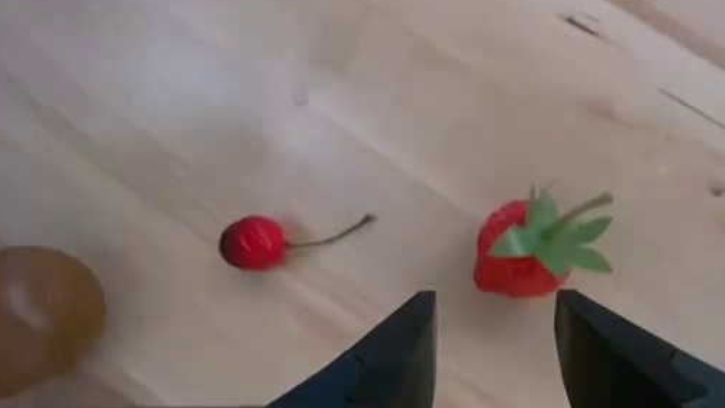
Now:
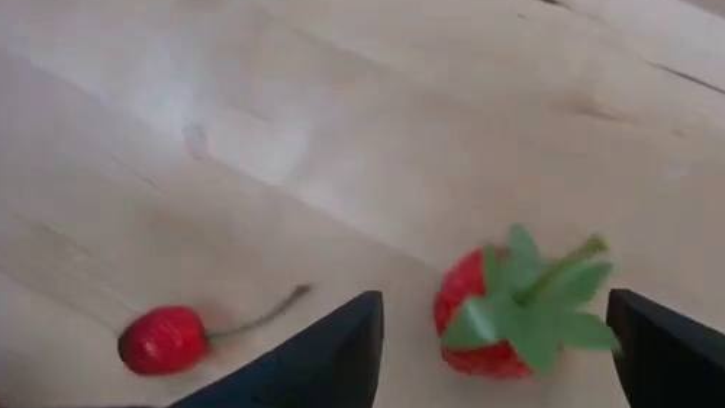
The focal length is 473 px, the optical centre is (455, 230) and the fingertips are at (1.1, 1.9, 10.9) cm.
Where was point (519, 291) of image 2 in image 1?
[545, 228]
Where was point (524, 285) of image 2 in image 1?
[548, 224]
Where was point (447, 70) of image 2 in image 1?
[502, 69]
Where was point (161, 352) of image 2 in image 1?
[254, 252]
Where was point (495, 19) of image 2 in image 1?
[544, 38]
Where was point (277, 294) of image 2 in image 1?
[346, 218]
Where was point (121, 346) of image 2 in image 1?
[221, 242]
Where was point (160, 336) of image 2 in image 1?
[253, 239]
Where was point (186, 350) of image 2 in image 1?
[273, 254]
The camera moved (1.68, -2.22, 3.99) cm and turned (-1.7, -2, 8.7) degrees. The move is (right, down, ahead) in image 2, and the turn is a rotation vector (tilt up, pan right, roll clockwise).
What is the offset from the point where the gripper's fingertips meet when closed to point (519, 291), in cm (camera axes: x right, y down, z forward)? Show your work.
Match in image 1: (545, 228)
Lens distortion: small
Corrected for the turn = (545, 228) rotated by (1.7, 2, -8.7) degrees = (560, 199)
Disparity in y = 199 - 291 = -92 px
Pixels from centre = 199 - 230 = -31 px
Depth = (focal length × move down - pixels from centre × move ahead) / disparity = (473 × (-2.22) - (-31) × 3.99) / (-92) = (-1050.06 - (-123.69)) / (-92) = -926.37 / (-92) = 10.1 cm
Right of the camera = (x - centre x) × depth / focal length = (519 - 455) × 10.1 / 473 = 1.4 cm
Down from the camera = (y - centre y) × depth / focal length = (291 - 230) × 10.1 / 473 = 1.3 cm
From the fingertips = (right, down, depth) - fingertips = (1.4, 1.3, 10.1) - (1.1, 1.9, 10.9) = (0.3, -0.6, -0.8) cm
Would the fingertips close on that exact spot? yes
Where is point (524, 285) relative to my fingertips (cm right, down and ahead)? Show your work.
Match in image 1: (548, 224)
Lens distortion: small
Corrected for the turn = (548, 224) rotated by (1.7, 2, -8.7) degrees = (562, 195)
Disparity in y = 195 - 285 = -90 px
Pixels from centre = 195 - 230 = -35 px
Depth = (focal length × move down - pixels from centre × move ahead) / disparity = (473 × (-2.22) - (-35) × 3.99) / (-90) = (-1050.06 - (-139.65)) / (-90) = -910.41 / (-90) = 10.1 cm
Right of the camera = (x - centre x) × depth / focal length = (524 - 455) × 10.1 / 473 = 1.5 cm
Down from the camera = (y - centre y) × depth / focal length = (285 - 230) × 10.1 / 473 = 1.2 cm
From the fingertips = (right, down, depth) - fingertips = (1.5, 1.2, 10.1) - (1.1, 1.9, 10.9) = (0.4, -0.7, -0.8) cm
Would the fingertips close on that exact spot? yes
